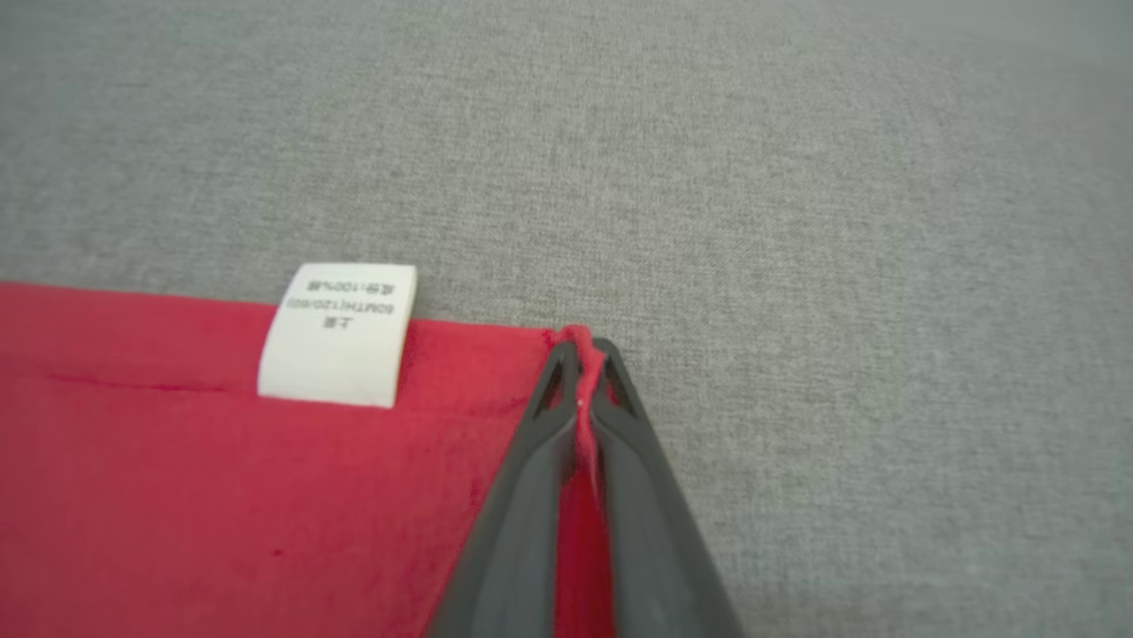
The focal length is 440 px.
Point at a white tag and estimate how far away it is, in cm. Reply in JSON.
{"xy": [341, 332], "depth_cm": 9.1}
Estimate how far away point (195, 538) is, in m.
0.079
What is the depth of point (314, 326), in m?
0.091
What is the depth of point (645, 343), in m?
0.106
